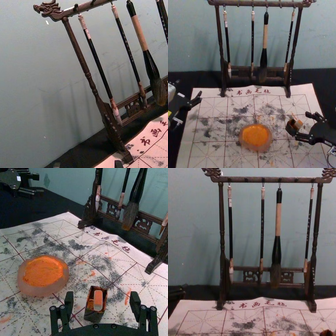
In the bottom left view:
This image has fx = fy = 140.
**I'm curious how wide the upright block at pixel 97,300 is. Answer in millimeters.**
Approx. 11 millimeters

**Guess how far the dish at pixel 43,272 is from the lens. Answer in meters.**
Approx. 0.261 meters

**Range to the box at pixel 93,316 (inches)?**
Approx. 7.6 inches

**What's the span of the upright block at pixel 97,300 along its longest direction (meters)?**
Approx. 0.026 meters

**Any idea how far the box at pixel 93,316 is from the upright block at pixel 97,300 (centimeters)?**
Approx. 3.6 centimeters

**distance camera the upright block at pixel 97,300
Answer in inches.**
Approx. 6.8 inches

